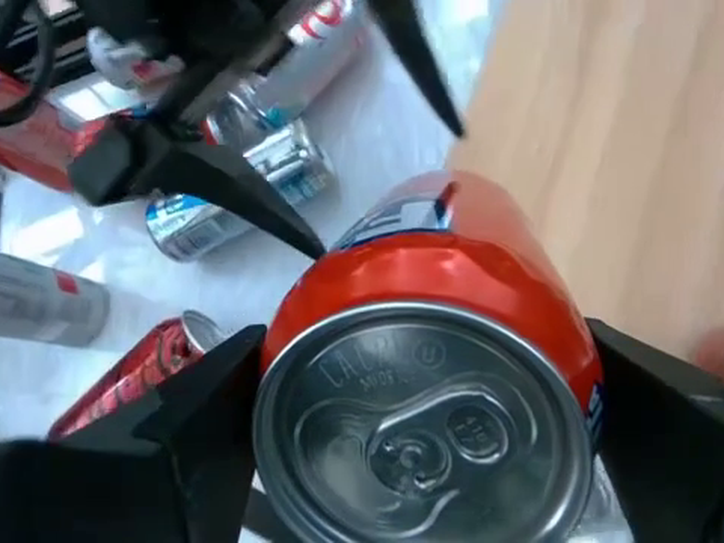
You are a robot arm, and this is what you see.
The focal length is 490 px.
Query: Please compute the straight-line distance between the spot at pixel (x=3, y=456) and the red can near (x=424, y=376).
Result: 5.5 centimetres
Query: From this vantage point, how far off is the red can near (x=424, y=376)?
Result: 7.8 centimetres
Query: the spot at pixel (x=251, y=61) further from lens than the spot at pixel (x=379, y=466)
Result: yes
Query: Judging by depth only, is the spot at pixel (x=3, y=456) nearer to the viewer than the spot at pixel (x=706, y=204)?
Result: yes
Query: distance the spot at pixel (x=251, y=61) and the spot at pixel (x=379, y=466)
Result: 16.7 centimetres
